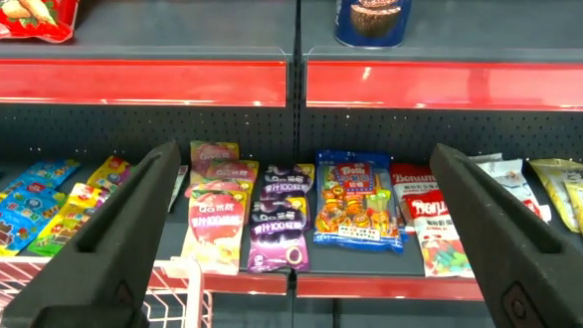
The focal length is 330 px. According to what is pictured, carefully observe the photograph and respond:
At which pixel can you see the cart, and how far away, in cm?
[179, 282], 37.2 cm

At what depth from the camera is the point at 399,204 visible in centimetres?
65.4

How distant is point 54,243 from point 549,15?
82.0 cm

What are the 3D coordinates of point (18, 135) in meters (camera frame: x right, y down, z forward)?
(-0.622, -0.065, 0.715)

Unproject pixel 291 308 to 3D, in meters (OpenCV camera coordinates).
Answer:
(-0.002, 0.400, 0.882)

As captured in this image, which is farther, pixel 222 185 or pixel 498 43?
pixel 222 185

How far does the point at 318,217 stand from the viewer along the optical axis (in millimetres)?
614

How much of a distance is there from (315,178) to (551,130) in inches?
20.72

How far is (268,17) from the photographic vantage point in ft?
1.141

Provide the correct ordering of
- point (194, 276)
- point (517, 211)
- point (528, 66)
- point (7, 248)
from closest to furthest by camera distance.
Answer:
point (517, 211) < point (528, 66) < point (194, 276) < point (7, 248)

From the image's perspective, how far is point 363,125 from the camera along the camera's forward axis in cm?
69.6

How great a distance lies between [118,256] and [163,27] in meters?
0.314

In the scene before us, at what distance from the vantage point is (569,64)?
0.884 ft

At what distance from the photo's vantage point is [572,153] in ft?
2.508

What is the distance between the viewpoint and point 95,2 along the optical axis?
39.5 cm

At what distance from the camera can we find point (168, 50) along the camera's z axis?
0.287 m

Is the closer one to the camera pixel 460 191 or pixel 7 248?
pixel 460 191

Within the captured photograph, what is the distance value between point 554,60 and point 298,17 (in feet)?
0.783
